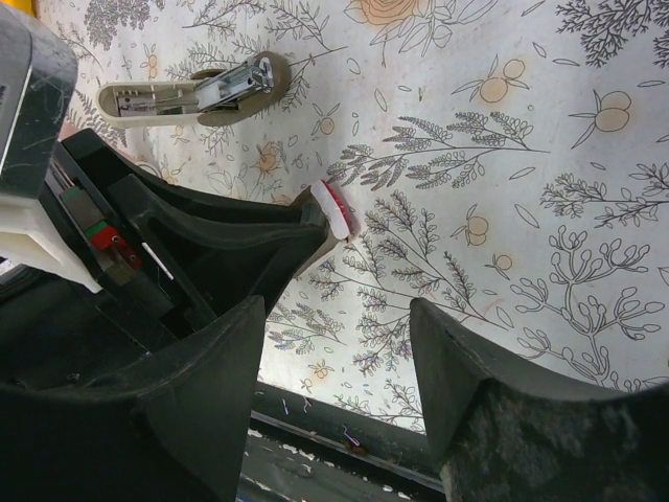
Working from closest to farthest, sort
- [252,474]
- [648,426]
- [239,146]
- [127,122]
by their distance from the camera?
[648,426] → [127,122] → [239,146] → [252,474]

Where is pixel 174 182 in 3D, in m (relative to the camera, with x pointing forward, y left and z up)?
(0.310, 0.125, 0.056)

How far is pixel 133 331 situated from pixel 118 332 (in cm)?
1.2

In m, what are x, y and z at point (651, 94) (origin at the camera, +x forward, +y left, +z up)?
(0.149, -0.115, 0.059)

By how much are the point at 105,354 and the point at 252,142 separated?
6.25 inches

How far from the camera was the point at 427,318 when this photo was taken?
0.120 metres

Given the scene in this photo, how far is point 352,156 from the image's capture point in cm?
22.2

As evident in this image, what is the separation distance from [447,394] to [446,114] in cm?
13.9

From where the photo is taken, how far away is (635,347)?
0.535ft

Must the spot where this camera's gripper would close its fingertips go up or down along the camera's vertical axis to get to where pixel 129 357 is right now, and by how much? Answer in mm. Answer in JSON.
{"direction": "down", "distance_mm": 20}

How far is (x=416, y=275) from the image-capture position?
21.1 cm

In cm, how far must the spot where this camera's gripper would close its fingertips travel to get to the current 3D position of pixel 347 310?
9.0

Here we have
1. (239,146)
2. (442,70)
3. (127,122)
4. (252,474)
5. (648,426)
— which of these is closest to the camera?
(648,426)

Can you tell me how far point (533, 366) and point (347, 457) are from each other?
0.704 ft

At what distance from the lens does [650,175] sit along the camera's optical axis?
15.2cm

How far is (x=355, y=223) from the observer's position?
0.227 meters

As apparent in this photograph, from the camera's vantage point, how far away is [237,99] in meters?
0.242

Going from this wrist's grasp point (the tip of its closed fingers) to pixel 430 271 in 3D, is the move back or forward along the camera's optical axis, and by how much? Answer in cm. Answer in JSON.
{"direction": "forward", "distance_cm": 5.7}

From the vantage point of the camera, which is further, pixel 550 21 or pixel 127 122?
pixel 127 122

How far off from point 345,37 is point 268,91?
53 millimetres

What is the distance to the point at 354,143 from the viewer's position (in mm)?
220

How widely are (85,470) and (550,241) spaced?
6.98 inches

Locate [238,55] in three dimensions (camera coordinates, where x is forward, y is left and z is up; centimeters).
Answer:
(25.6, 6.3, 12.6)

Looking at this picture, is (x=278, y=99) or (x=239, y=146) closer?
(x=278, y=99)

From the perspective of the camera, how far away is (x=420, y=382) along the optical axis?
0.130m

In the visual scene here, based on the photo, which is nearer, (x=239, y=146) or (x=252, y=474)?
(x=239, y=146)

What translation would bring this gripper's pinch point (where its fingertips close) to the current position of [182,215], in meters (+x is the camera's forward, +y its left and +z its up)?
(0.002, 0.057, 0.033)
